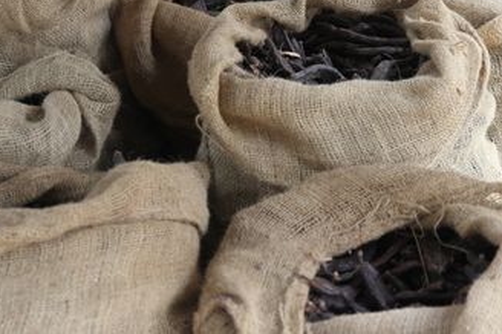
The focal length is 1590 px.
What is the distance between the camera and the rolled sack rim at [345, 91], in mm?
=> It's about 2426 millimeters away.
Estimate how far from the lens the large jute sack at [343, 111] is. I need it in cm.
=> Maybe 240.5 centimeters.
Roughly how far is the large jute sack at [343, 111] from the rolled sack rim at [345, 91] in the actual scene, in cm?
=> 3.7 centimeters or so.
